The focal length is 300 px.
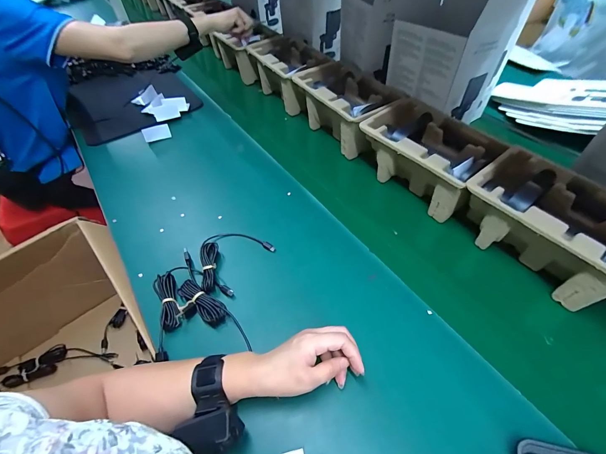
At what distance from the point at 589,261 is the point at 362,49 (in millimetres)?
566

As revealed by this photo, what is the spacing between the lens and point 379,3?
0.593 m

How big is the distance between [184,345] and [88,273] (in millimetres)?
438

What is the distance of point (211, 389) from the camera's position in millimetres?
327

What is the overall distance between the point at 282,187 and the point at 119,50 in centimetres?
48.3

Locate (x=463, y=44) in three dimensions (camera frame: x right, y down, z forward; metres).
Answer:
(0.259, -0.294, 0.484)

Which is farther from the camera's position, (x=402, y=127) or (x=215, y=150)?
(x=215, y=150)

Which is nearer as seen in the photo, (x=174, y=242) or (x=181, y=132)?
(x=174, y=242)

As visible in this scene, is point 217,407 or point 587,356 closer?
point 217,407

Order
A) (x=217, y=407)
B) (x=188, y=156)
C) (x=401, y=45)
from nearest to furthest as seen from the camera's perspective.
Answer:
1. (x=217, y=407)
2. (x=401, y=45)
3. (x=188, y=156)

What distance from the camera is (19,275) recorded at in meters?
0.603

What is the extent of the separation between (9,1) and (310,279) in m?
0.822

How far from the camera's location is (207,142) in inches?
28.77

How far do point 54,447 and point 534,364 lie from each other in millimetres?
605

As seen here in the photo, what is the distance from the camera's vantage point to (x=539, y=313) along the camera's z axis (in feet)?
1.557

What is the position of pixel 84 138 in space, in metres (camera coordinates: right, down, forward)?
(-0.540, -0.218, 0.744)

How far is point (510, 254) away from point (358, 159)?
0.334 meters

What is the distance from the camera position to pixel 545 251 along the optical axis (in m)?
0.446

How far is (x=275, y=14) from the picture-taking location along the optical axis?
42.33 inches

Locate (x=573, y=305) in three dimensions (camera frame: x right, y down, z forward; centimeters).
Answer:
(38.0, 11.1, 42.4)

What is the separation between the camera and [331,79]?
685mm

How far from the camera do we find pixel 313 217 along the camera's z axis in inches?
21.97

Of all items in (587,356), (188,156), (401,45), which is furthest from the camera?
(188,156)
